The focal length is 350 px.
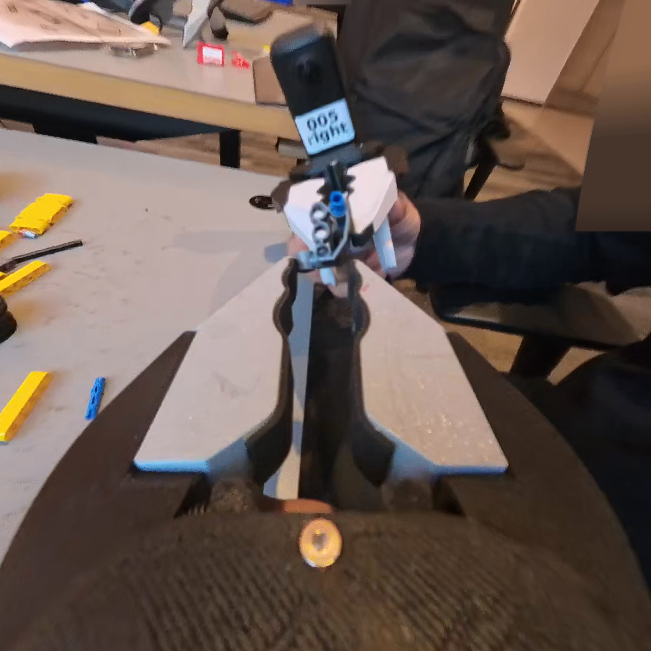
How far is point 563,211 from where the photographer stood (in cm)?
32.2

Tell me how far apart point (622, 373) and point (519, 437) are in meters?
0.245

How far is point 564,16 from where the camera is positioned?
12.232 ft

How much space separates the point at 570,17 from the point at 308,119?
5.581 metres

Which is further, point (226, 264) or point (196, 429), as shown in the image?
point (226, 264)

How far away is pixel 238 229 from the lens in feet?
1.141

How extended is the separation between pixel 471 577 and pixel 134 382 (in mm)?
73

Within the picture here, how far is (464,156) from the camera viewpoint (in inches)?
30.00

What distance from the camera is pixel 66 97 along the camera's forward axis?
1.336 feet

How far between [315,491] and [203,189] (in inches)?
13.39

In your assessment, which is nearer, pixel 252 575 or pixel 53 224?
pixel 252 575

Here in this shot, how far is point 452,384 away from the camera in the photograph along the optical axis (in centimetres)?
8.1

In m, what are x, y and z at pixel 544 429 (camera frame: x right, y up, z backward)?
(0.043, -0.020, -0.072)

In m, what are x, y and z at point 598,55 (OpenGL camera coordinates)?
(3.249, 3.230, -3.963)

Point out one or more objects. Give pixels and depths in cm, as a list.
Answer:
- black chair [427, 57]: 75.7 cm
- blue pin [95, 398]: 20.1 cm
- yellow beam [19, 406]: 18.7 cm
- grey table [131, 285]: 27.0 cm

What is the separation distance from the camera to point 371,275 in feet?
0.388

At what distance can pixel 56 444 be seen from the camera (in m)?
0.186

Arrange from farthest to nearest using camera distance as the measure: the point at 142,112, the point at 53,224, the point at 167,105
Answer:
the point at 142,112 > the point at 167,105 > the point at 53,224
